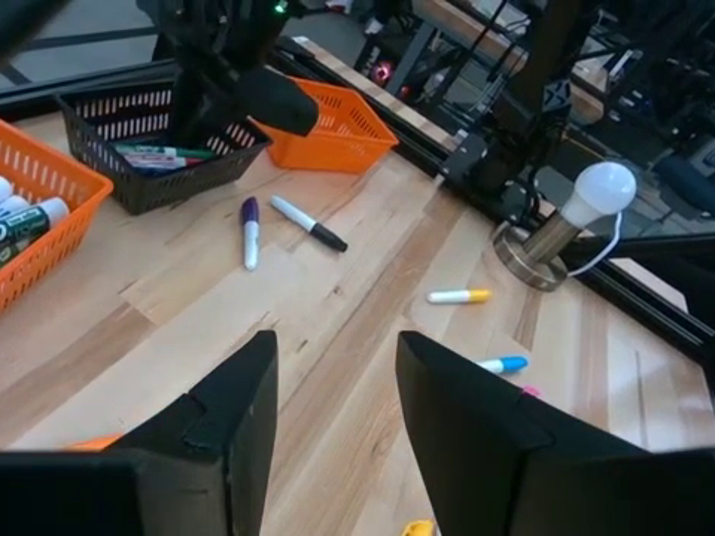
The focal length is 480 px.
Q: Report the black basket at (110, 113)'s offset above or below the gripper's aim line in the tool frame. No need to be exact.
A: 4 cm up.
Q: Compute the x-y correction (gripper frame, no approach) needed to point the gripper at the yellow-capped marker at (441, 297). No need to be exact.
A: 13 cm to the right, 13 cm down.
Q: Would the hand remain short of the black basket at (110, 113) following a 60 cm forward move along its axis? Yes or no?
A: No.
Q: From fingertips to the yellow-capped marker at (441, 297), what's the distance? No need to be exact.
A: 39 cm.
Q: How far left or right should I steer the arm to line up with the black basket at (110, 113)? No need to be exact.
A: 18 cm to the left.
